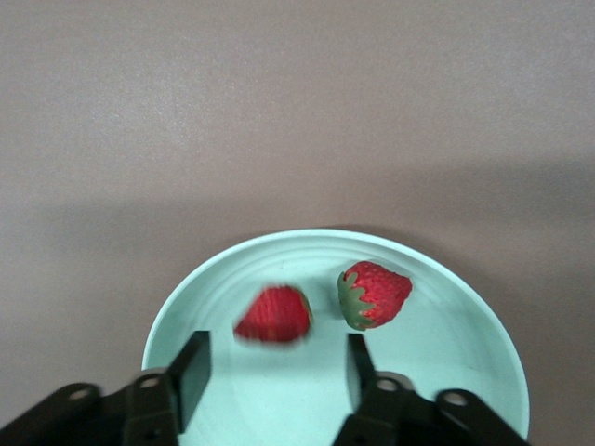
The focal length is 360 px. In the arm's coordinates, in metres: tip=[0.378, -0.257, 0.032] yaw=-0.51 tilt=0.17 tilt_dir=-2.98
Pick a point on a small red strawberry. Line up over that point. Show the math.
Small red strawberry: at (373, 292)
Going straight down, the gripper lands at: (284, 344)
Gap right in the picture ≈ 0.042 m
Gap up in the picture ≈ 0.033 m
Picture right, in the arm's axes = (cos(yaw), sin(yaw)) = (cos(-0.51), sin(-0.51)) = (0.873, -0.488)
Picture up, in the arm's axes = (-sin(yaw), cos(yaw)) = (0.488, 0.873)
Move = gap right · picture right + gap up · picture up = 0.042 · (0.873, -0.488) + 0.033 · (0.488, 0.873) = (0.053, 0.008) m
Target = tip + move = (0.378, -0.257) + (0.053, 0.008) = (0.431, -0.249) m
Distance to move = √(0.053² + 0.008²) = 0.054 m
Lined up before moving (within 0.02 m)? 0.054 ≥ 0.02, so no
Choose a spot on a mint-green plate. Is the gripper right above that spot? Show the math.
Mint-green plate: at (267, 397)
Going straight down, the gripper lands at: (284, 344)
Gap right in the picture ≈ -0.016 m
Gap up in the picture ≈ -0.048 m
Picture right, in the arm's axes = (cos(yaw), sin(yaw)) = (cos(-0.51), sin(-0.51)) = (0.873, -0.488)
Picture up, in the arm's axes = (-sin(yaw), cos(yaw)) = (0.488, 0.873)
Move = gap right · picture right + gap up · picture up = -0.016 · (0.873, -0.488) + (-0.048) · (0.488, 0.873) = (-0.037, -0.034) m
Target = tip + move = (0.378, -0.257) + (-0.037, -0.034) = (0.341, -0.291) m
Distance to move = √((-0.037)² + (-0.034)²) = 0.050 m
Lined up (within 0.02 m)? 0.050 ≥ 0.02, so no
